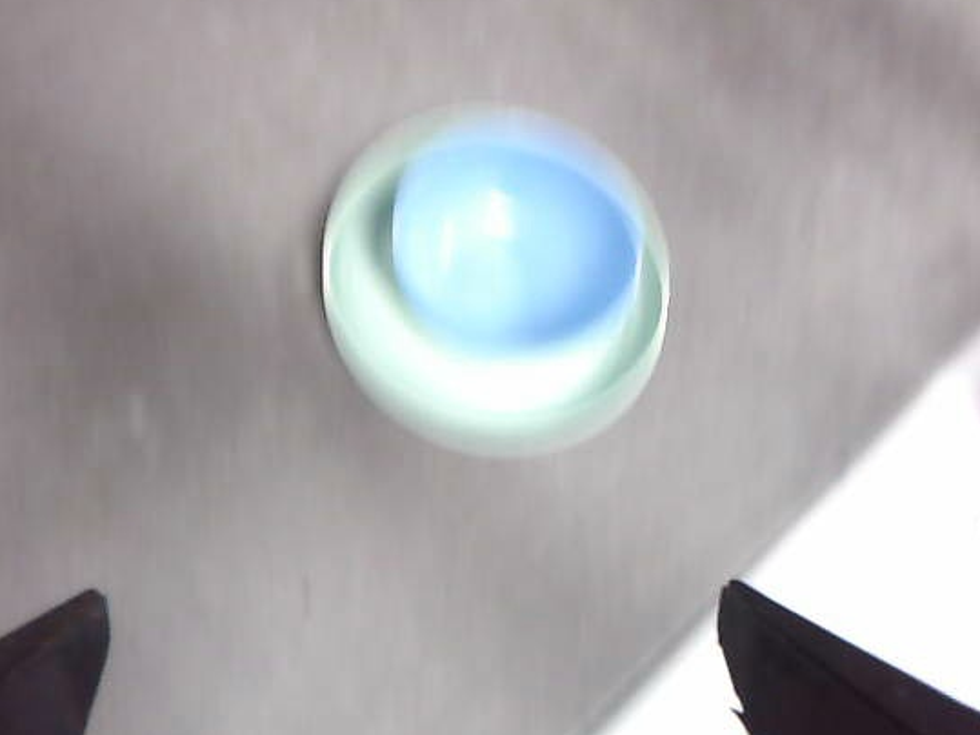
I need to move sideways to line up with the bowl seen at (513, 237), and the move is 56 mm right.
Moving straight along its axis, the tool tip reaches the level of the bowl after 390 mm.
The axial distance from the jaws to the plate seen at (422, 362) is 340 mm.
